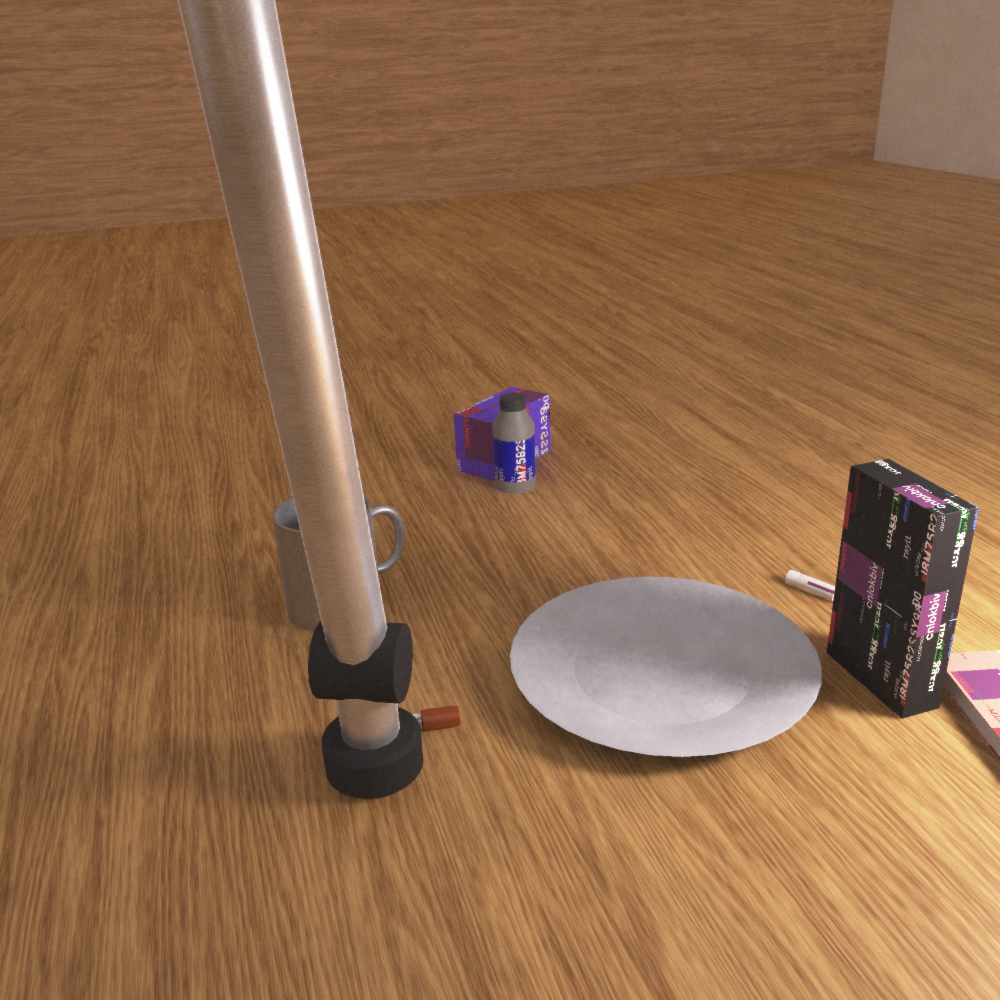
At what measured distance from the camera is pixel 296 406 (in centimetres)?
53.3

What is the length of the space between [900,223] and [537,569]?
202.2 cm

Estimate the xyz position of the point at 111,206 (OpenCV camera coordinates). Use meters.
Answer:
(-1.189, -0.899, 2.951)

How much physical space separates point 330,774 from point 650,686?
0.874 feet

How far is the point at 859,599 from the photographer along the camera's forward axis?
0.768 m

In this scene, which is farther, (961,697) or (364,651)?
(961,697)

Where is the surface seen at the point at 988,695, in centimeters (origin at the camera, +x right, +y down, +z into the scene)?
(37.5, 15.0, 73.9)

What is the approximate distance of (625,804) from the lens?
674mm

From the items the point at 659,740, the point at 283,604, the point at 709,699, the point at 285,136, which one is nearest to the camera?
the point at 285,136

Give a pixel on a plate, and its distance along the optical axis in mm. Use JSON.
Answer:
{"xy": [665, 666], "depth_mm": 811}

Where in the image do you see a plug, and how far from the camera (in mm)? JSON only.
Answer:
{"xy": [438, 718], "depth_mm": 748}

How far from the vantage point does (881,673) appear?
75.7 cm

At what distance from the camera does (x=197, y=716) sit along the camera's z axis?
2.566 feet

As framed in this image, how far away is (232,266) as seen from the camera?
237.8 centimetres

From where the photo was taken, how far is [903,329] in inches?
65.83

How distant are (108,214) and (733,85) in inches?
84.66

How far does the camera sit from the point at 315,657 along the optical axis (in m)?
0.654

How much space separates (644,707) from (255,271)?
0.459 meters

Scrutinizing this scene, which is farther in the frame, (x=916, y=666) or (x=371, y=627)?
(x=916, y=666)
